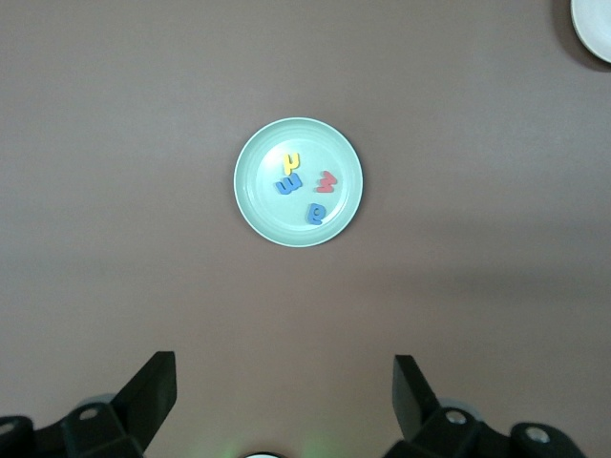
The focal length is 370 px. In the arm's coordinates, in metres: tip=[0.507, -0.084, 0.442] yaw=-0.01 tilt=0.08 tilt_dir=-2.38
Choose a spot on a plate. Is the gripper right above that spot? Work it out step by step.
Plate: at (298, 178)
Going straight down, the gripper lands at: (317, 233)
Error right in the picture ≈ -0.028 m
Error up in the picture ≈ 0.088 m
Picture right, in the arm's axes = (cos(yaw), sin(yaw)) = (cos(-0.01), sin(-0.01)) = (1.000, -0.010)
Picture up, in the arm's axes = (-sin(yaw), cos(yaw)) = (0.010, 1.000)
Move = error right * picture right + error up * picture up = -0.028 * (1.000, -0.010) + 0.088 * (0.010, 1.000) = (-0.027, 0.088) m
Target = tip + move = (0.507, -0.084) + (-0.027, 0.088) = (0.480, 0.004) m
Distance to move = sqrt((-0.027)^2 + 0.088^2) = 0.092 m
Lined up (within 0.02 m)? 0.092 >= 0.02, so no
